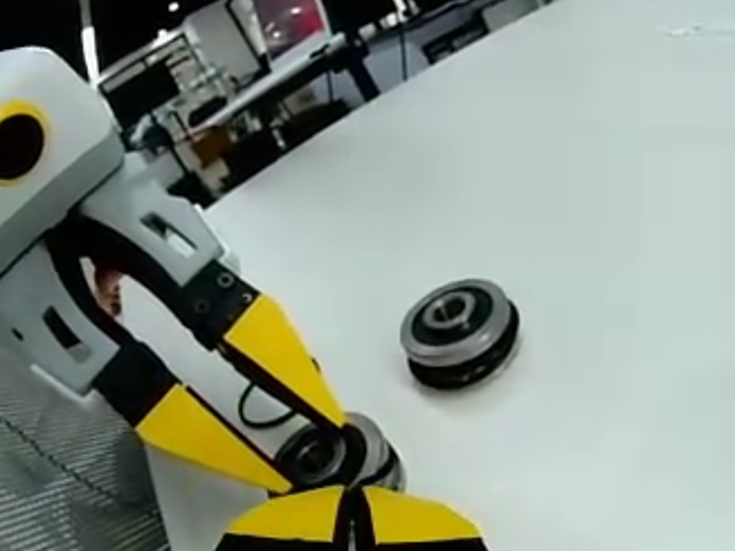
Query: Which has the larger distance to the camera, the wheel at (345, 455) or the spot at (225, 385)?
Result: Comparing the wheel at (345, 455) with the spot at (225, 385), the object at greater depth is the spot at (225, 385).
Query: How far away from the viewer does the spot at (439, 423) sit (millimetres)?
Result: Along the camera's viewing axis, the spot at (439, 423) is 155 millimetres out.
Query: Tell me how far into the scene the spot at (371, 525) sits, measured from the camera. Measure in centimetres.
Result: From the lens, the spot at (371, 525) is about 8.8 centimetres away.
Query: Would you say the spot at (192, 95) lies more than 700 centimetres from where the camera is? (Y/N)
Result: N
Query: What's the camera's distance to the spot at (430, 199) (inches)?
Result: From the viewpoint of this photo, the spot at (430, 199) is 12.2 inches away.
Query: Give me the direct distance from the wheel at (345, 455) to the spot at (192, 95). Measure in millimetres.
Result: The distance of the wheel at (345, 455) from the spot at (192, 95) is about 4074 millimetres.
